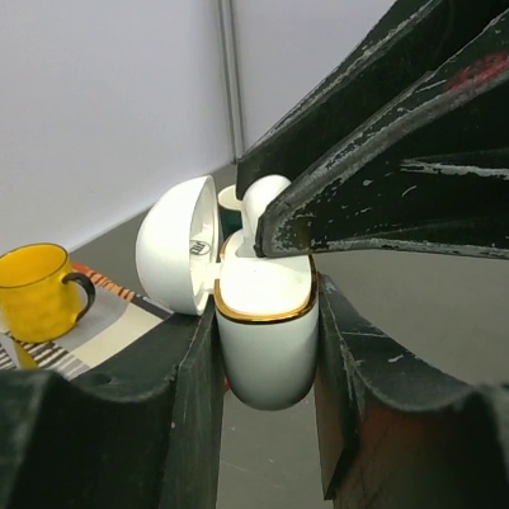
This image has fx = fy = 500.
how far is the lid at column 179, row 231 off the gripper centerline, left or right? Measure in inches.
left 0.7
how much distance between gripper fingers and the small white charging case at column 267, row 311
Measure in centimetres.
4.8
